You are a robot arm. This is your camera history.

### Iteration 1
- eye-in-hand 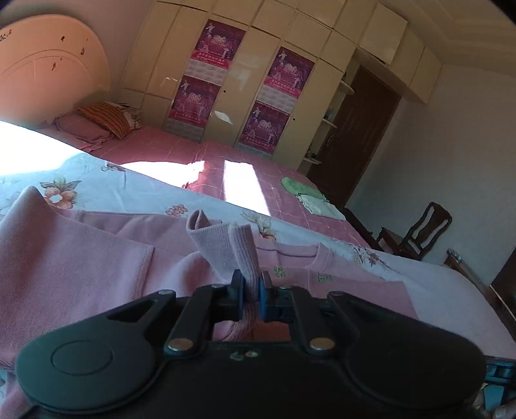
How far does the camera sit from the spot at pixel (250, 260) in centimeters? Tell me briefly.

14 centimeters.


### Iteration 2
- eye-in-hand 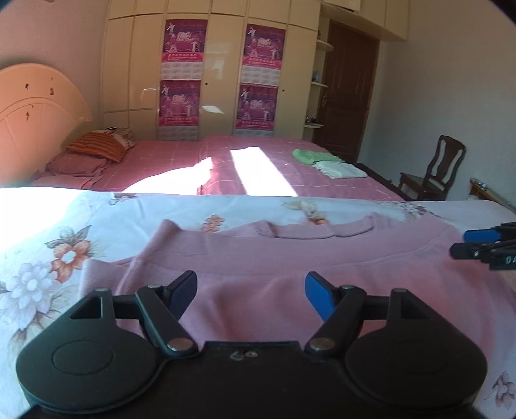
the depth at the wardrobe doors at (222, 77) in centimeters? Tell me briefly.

It's about 191 centimeters away.

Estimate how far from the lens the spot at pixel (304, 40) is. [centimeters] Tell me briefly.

Maybe 182 centimeters.

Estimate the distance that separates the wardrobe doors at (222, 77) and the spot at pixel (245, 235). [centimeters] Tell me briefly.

Roughly 212 centimeters in a straight line.

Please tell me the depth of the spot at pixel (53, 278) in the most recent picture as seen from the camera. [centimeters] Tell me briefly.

It's 17 centimeters away.


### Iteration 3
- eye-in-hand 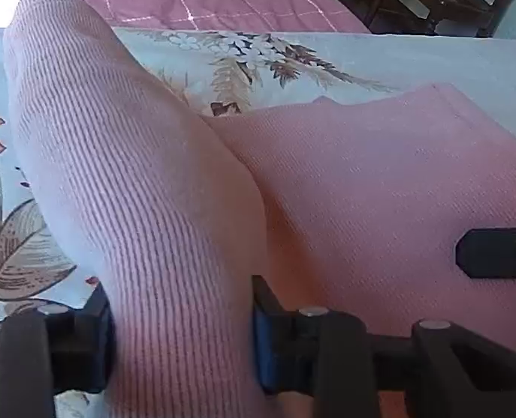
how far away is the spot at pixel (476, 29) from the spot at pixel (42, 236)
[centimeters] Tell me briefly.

About 238 centimeters.

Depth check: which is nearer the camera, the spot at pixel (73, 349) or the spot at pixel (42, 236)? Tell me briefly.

The spot at pixel (73, 349) is the nearer one.

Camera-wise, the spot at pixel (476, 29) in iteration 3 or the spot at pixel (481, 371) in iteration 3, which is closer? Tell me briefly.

Going with the spot at pixel (481, 371) in iteration 3.

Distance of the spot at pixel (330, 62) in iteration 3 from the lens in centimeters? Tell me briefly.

Close to 43 centimeters.

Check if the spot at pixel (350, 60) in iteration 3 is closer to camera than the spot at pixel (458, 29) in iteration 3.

Yes.

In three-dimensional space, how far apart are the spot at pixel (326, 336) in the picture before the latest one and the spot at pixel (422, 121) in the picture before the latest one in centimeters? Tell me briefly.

Best guess: 299 centimeters.

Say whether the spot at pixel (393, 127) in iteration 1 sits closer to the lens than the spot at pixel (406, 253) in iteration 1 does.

No.

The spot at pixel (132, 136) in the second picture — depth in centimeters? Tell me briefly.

Its depth is about 196 centimeters.

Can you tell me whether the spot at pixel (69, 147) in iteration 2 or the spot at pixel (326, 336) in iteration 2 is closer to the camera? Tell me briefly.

The spot at pixel (326, 336) in iteration 2 is closer to the camera.

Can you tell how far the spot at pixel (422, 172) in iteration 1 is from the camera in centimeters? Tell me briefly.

It's 226 centimeters away.

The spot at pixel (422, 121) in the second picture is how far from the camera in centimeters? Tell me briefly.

Depth: 206 centimeters.

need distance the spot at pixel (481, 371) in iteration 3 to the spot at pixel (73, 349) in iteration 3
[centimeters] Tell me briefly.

It's about 7 centimeters.

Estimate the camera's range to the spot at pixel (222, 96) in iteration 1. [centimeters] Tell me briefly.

Depth: 204 centimeters.

